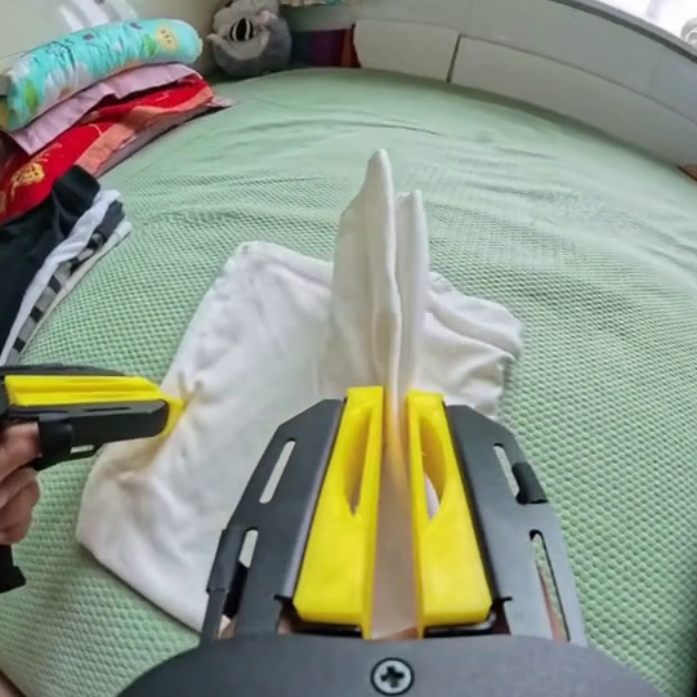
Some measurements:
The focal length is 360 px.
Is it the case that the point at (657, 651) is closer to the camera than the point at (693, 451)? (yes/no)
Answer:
Yes
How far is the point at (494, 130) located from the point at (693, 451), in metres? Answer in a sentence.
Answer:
That's roughly 0.835 m.
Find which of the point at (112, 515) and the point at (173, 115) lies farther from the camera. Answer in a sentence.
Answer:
That would be the point at (173, 115).
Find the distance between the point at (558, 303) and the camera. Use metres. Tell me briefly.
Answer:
Looks like 0.332 m.
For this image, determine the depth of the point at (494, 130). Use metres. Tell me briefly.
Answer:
Close to 0.760 m.
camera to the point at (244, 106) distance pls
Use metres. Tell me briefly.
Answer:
Around 0.845 m.
